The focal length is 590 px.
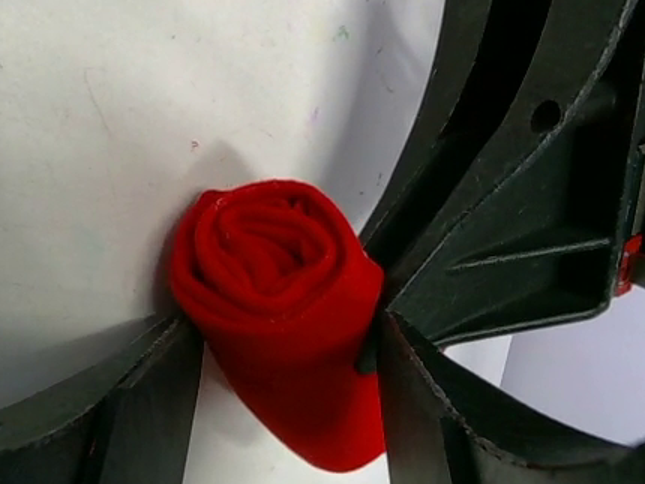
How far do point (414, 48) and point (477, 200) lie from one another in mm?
125

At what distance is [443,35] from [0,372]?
0.147 m

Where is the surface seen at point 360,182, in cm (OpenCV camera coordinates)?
(1.5, -2.4, 23.2)

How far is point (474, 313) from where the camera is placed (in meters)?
0.168

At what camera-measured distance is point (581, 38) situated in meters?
0.140

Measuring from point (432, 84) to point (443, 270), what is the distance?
2.31 inches

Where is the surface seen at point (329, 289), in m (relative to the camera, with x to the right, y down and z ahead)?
(0.001, 0.011, 0.133)

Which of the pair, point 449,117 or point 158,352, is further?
point 449,117

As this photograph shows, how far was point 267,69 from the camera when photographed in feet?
0.537

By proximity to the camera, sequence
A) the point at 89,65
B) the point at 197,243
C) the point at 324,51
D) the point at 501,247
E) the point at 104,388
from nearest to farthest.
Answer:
the point at 104,388
the point at 89,65
the point at 197,243
the point at 501,247
the point at 324,51

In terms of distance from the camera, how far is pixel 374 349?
151 mm

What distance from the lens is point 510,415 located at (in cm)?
8.2

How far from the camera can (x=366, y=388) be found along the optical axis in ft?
0.516

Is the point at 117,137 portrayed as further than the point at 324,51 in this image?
No

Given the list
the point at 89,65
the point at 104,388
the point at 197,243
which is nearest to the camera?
the point at 104,388

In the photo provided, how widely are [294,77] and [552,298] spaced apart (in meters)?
0.102

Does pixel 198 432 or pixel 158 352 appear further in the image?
pixel 198 432

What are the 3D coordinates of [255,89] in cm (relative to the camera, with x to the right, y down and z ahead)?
(-1.8, -4.2, 16.0)

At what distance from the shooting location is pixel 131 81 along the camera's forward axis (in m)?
0.123

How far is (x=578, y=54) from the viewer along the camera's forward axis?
0.141 meters

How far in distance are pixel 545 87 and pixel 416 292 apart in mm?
60

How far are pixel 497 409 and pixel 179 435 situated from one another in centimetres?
6.9

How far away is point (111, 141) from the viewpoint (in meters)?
0.121
